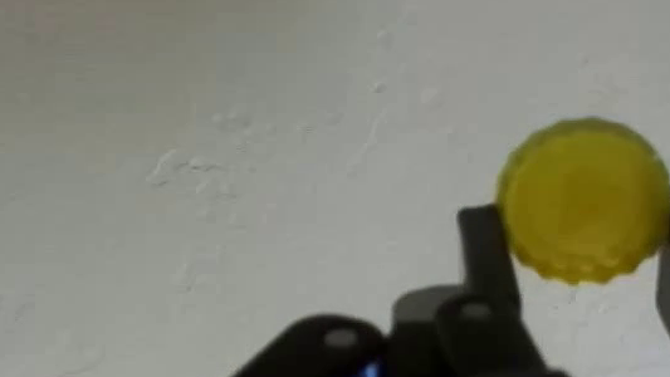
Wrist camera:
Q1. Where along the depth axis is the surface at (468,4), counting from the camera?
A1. approx. 30.2 centimeters

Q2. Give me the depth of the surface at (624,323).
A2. approx. 37.6 centimeters

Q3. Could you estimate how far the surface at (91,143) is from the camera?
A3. approx. 27.5 centimeters

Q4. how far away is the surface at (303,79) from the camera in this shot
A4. approx. 29.0 centimeters

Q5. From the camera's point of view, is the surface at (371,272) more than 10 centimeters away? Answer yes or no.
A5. yes

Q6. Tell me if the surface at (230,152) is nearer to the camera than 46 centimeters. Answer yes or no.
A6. yes

